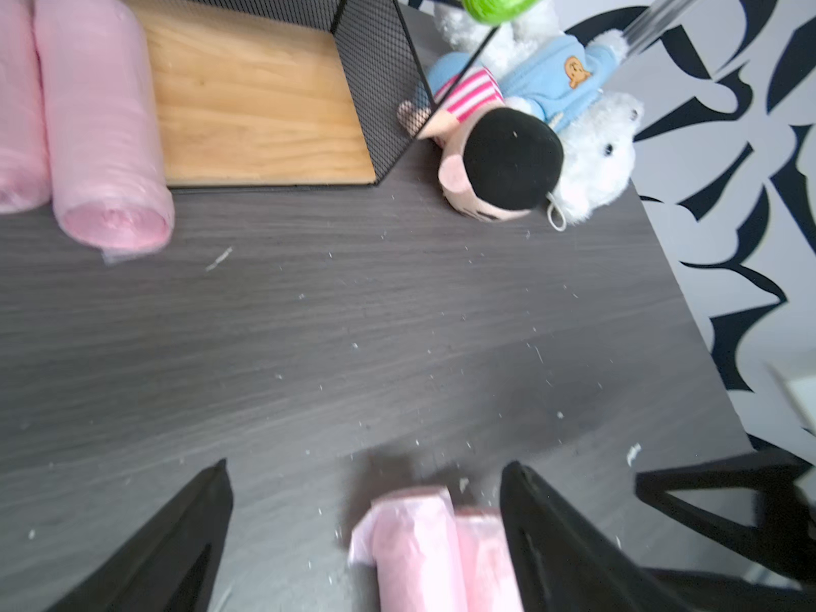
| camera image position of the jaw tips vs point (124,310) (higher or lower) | Lower |
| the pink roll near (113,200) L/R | Left |
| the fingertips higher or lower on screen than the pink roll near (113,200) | Lower |
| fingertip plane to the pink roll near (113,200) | 10 centimeters |
